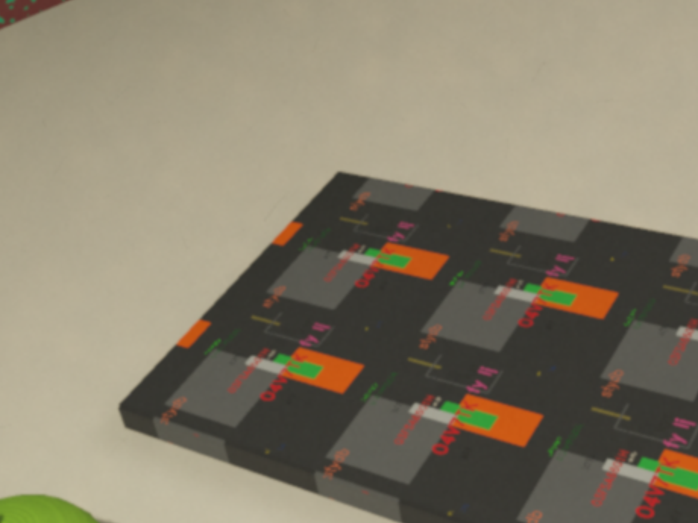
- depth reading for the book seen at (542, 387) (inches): 17.3
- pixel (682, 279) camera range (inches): 18.7
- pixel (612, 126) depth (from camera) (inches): 23.3
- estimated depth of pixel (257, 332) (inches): 19.2
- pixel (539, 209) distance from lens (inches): 20.7
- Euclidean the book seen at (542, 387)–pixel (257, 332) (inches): 4.6
